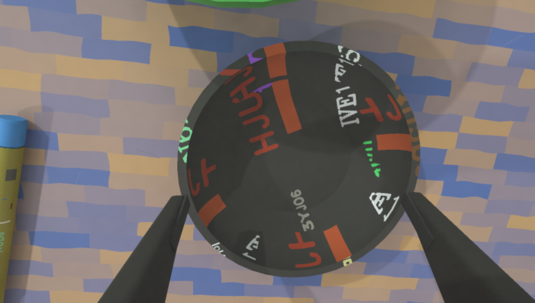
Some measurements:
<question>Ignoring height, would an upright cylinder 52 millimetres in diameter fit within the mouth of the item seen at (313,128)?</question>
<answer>Yes</answer>
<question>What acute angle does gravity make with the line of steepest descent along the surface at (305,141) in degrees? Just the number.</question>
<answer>90</answer>
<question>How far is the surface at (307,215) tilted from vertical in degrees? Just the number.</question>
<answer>52</answer>
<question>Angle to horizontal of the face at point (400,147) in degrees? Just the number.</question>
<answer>68</answer>
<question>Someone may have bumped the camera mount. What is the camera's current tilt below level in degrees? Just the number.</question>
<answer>76</answer>
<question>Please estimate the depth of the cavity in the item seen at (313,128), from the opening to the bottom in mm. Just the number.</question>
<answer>28</answer>
